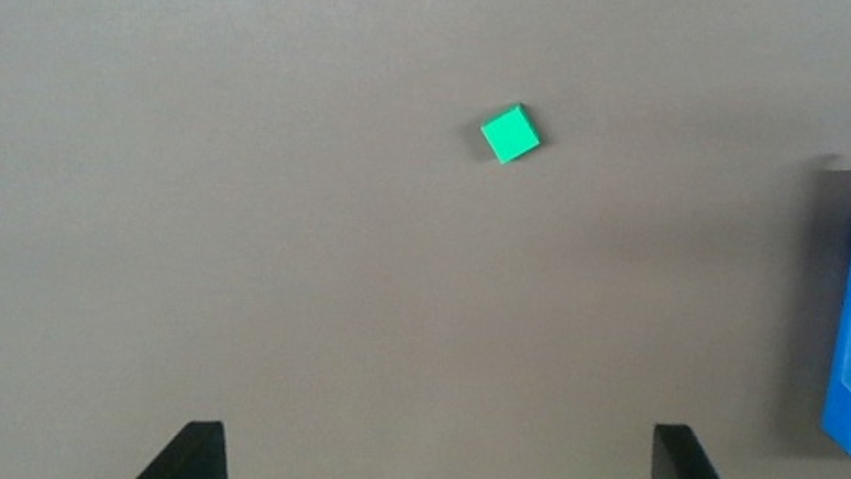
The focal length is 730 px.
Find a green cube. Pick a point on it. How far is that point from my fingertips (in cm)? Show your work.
Where the fingertips would meet: pixel (441, 471), depth: about 16.4 cm
Green cube: pixel (511, 133), depth: about 58.9 cm
Ahead = object depth - fingertip depth = 58.9 - 16.4 = 42.5 cm
Right of the fingertips: about 3.1 cm
Down from the fingertips: about -11.4 cm
Distance = sqrt(ahead^2 + right^2 + down^2) = sqrt(42.5^2 + 3.1^2 + (-11.4)^2) = 44.1 cm
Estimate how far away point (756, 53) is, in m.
0.583
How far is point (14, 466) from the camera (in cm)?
71.7
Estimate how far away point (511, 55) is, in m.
0.594
